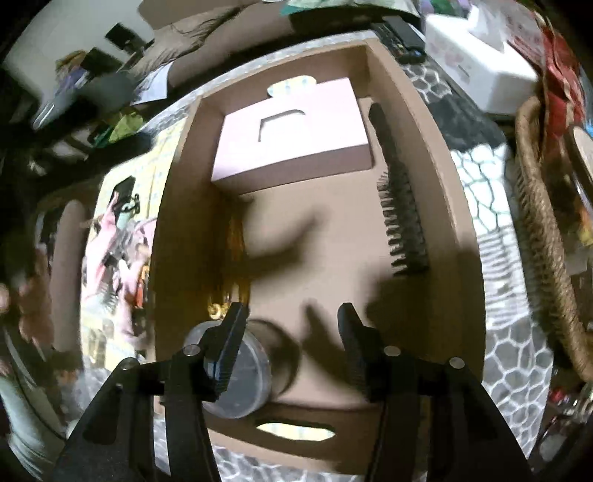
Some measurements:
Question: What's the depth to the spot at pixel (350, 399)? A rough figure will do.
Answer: about 17 cm

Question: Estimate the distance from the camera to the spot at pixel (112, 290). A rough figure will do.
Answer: about 33 cm

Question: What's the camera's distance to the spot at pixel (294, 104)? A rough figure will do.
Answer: about 23 cm

